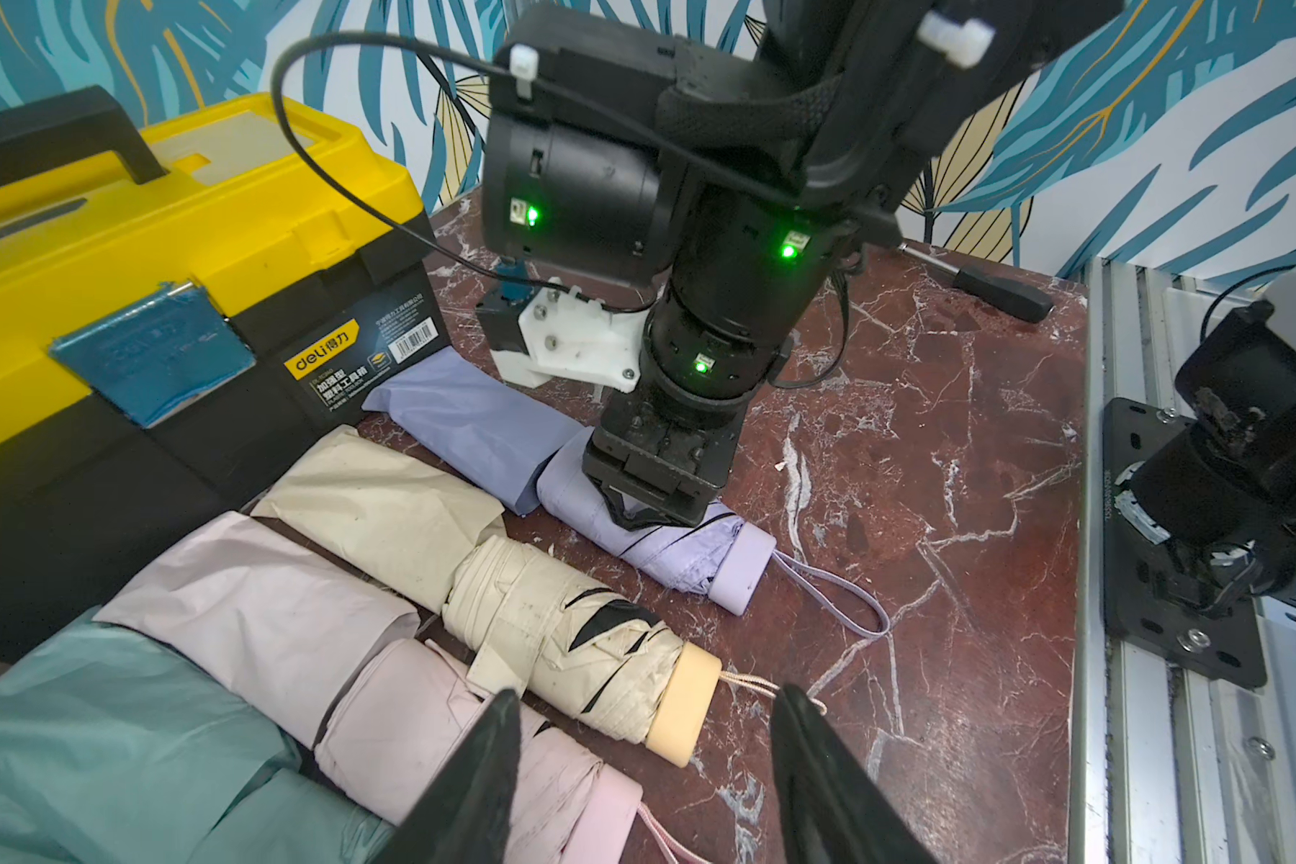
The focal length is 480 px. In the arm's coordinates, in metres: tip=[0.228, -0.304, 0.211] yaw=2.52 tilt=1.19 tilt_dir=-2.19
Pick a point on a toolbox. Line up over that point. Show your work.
Toolbox: at (189, 307)
Where the gripper would land: (650, 810)
Offset right in the image ≈ -0.253 m
Offset up in the image ≈ 0.199 m
Image right, in the arm's axes = (cos(yaw), sin(yaw)) = (cos(2.52), sin(2.52)) = (-0.813, 0.582)
Image up, in the arm's axes = (-sin(yaw), cos(yaw)) = (-0.582, -0.813)
Move = offset right * image right + offset up * image up = -0.253 * (-0.813, 0.582) + 0.199 * (-0.582, -0.813) = (0.090, -0.309) m
New position = tip + move = (0.228, -0.304) + (0.090, -0.309) = (0.318, -0.613) m
Distance to move = sqrt(0.090^2 + (-0.309)^2) = 0.322 m
Lined up before the move (within 0.02 m)? 0.322 >= 0.02, so no
